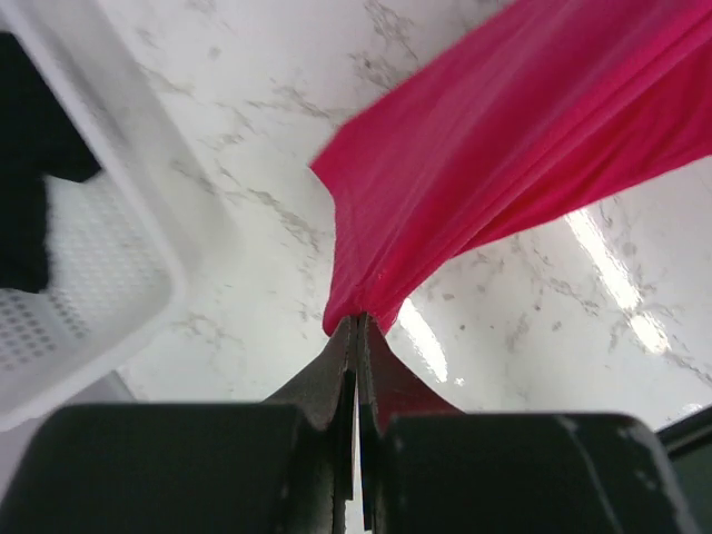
<question>Estimate the distance from the camera to the spot at (267, 355).</question>
<answer>44.3 centimetres from the camera.</answer>
<question>please estimate depth for the spot at (296, 211)</question>
<answer>That's 41.2 centimetres.</answer>
<question>Find the depth of the spot at (284, 375).</question>
<answer>Roughly 44.5 centimetres from the viewpoint.</answer>
<question>farther from camera: the spot at (379, 68) or the spot at (52, 473)?</question>
<answer>The spot at (379, 68), I'd say.</answer>
<question>I want to know how far the spot at (67, 58) is from the camera.</question>
<answer>Its depth is about 40.7 centimetres.</answer>
<question>From the camera, how far is the spot at (567, 207)?</question>
<answer>38.0 centimetres, roughly.</answer>
